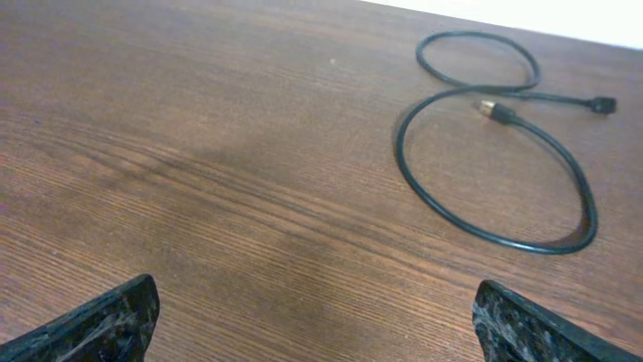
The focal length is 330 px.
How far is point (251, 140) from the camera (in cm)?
27.9
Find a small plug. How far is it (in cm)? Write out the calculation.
Position in the image: (498, 112)
Endpoints: (479, 104), (516, 120)
Apparent size = √((516 − 479)² + (120 − 104)²) = 40 px
Physical size ≈ 3.7 cm
Distance = focal length × physical size / apparent size = 330 × 3.7 / 40 = 30.5 cm
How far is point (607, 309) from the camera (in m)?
0.20
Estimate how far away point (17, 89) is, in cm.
31.0
